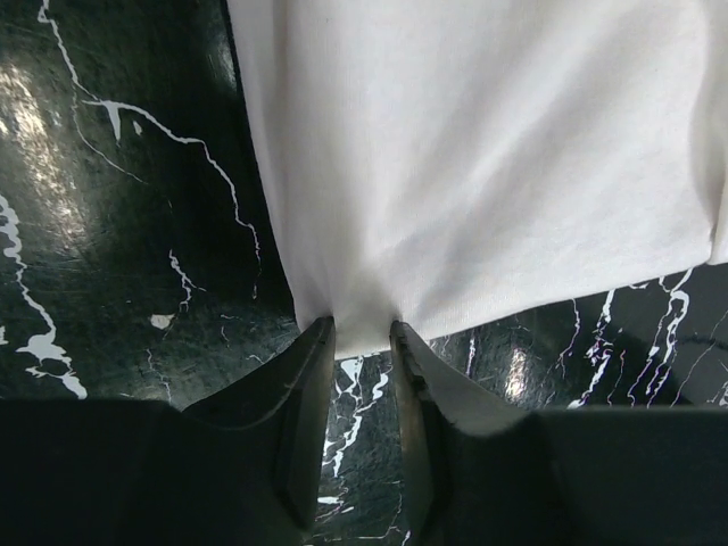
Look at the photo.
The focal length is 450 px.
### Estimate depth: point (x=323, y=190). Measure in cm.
The distance between the lens and point (x=323, y=190) is 12.2 centimetres.

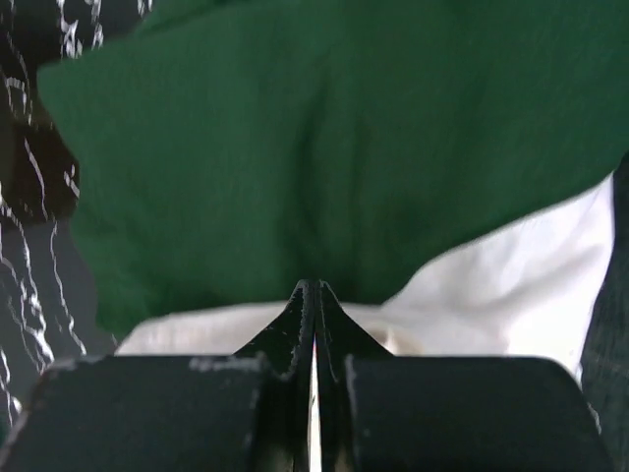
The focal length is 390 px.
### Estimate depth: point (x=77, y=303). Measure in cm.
The distance between the lens and point (x=77, y=303) is 27.5 centimetres.

